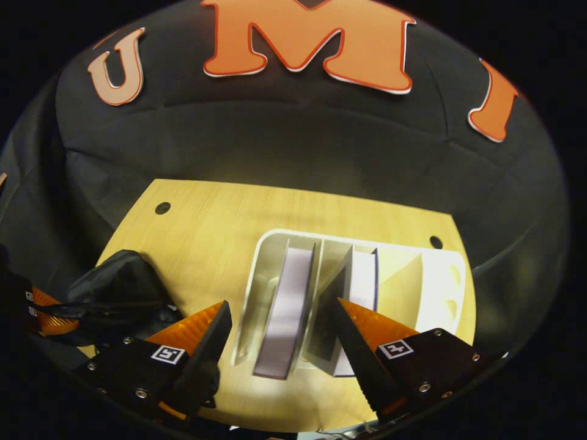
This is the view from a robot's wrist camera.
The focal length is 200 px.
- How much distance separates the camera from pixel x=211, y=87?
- approx. 27.6 cm
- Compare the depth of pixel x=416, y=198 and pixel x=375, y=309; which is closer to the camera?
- pixel x=375, y=309
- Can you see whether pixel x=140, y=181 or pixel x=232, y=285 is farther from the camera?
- pixel x=140, y=181
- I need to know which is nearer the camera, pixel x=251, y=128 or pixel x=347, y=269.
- pixel x=347, y=269
